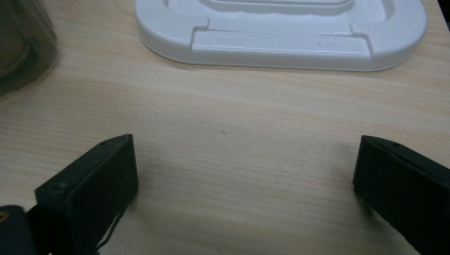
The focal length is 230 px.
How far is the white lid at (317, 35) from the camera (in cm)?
12.4
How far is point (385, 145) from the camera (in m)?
0.073
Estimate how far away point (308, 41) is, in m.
0.122
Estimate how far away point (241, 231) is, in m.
0.089
